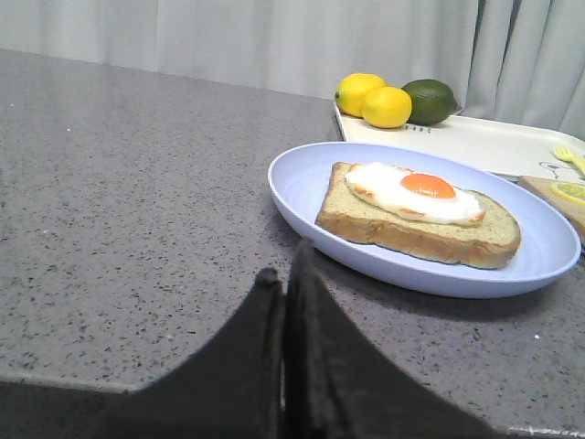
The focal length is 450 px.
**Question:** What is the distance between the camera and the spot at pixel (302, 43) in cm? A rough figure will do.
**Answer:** about 75 cm

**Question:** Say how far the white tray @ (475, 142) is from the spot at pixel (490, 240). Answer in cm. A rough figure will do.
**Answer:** about 38 cm

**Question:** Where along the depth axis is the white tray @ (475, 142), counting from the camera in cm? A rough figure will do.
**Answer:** about 64 cm

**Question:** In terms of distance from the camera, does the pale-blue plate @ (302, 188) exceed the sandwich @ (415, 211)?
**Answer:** yes

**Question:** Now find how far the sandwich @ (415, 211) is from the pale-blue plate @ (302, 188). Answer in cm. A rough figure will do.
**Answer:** about 10 cm

